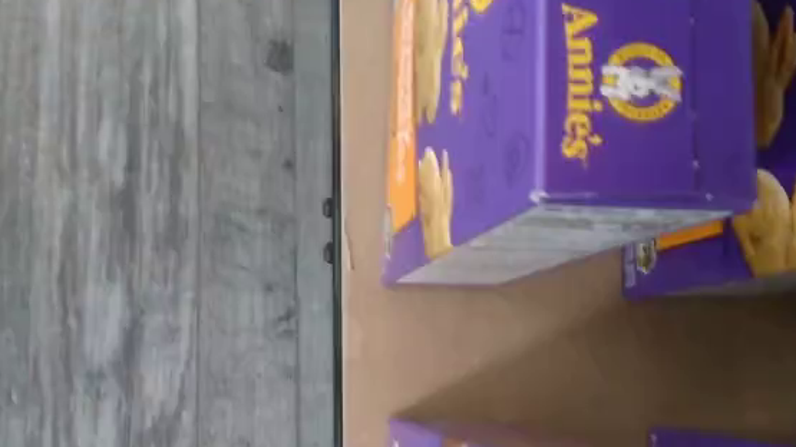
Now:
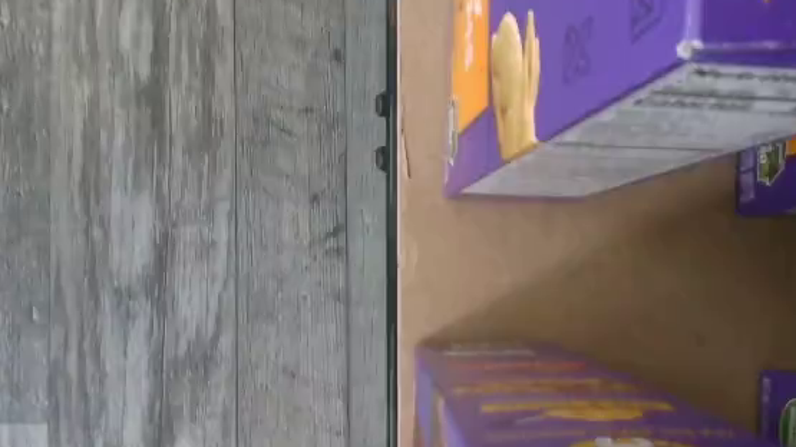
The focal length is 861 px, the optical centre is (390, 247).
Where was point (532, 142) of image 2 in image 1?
[448, 246]
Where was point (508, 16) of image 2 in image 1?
[429, 150]
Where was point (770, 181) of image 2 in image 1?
[647, 270]
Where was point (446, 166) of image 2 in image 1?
[384, 260]
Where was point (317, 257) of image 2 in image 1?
[271, 339]
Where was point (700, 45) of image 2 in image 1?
[545, 194]
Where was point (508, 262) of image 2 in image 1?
[436, 341]
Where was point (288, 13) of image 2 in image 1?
[246, 130]
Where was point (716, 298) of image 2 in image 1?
[608, 369]
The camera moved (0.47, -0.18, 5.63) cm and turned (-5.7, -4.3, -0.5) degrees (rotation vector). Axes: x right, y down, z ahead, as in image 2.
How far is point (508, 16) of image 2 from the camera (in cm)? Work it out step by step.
Match in image 1: (429, 150)
Lens distortion: small
With the camera's turn undone = (429, 150) rotated by (5.7, 4.3, 0.5) degrees = (497, 62)
Shift in y = 62 - 16 = 46 px
Pixels from centre = 62 - 247 = -185 px
Depth = (focal length × move down - pixels from centre × move ahead) / shift = (861 × (-0.18) - (-185) × 5.63) / 46 = (-154.98 - (-1041.55)) / 46 = 886.57 / 46 = 19.3 cm
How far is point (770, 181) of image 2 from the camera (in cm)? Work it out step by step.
Match in image 1: (647, 270)
Lens distortion: small
With the camera's turn undone = (647, 270) rotated by (5.7, 4.3, 0.5) degrees = (720, 186)
Shift in x = 720 - 770 = -50 px
Pixels from centre = 720 - 390 = 330 px
Depth = (focal length × move right - pixels from centre × move ahead) / shift = (861 × 0.47 - 330 × 5.63) / (-50) = (404.67 - 1857.9) / (-50) = -1453.23 / (-50) = 29.1 cm
